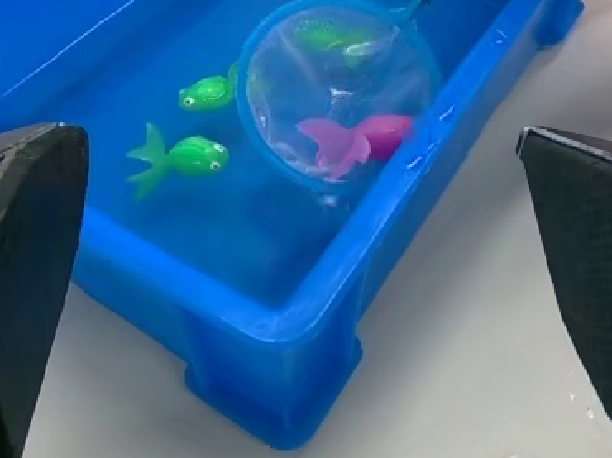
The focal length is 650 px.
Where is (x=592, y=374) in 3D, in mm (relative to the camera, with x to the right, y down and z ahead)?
(36, 18, 85)

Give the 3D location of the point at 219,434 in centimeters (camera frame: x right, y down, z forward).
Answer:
(-2.8, 6.4, 20.8)

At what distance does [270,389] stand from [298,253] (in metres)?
0.064

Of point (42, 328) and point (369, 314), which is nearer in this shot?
point (42, 328)

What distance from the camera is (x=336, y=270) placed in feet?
0.532

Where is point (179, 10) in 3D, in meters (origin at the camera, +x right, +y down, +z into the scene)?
(-0.064, -0.109, 0.317)

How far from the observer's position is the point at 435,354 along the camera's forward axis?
0.738ft

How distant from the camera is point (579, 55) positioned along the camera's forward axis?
325 millimetres

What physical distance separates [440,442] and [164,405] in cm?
8.7

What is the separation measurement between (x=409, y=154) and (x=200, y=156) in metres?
0.097

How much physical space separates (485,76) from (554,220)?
0.122 meters

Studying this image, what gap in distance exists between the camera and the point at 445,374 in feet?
0.724

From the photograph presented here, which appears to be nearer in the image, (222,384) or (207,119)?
(222,384)

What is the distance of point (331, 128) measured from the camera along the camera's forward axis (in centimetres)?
24.4

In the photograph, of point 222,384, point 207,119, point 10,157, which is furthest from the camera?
point 207,119

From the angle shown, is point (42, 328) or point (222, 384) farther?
point (222, 384)

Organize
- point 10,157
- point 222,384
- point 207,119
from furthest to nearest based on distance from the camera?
point 207,119
point 222,384
point 10,157

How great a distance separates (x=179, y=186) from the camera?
26.2cm

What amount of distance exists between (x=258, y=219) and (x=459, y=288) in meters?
0.077

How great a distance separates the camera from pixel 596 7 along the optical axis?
347 millimetres

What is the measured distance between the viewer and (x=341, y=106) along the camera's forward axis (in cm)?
25.6

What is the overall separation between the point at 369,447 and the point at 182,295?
0.276 feet

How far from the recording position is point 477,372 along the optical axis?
221 mm
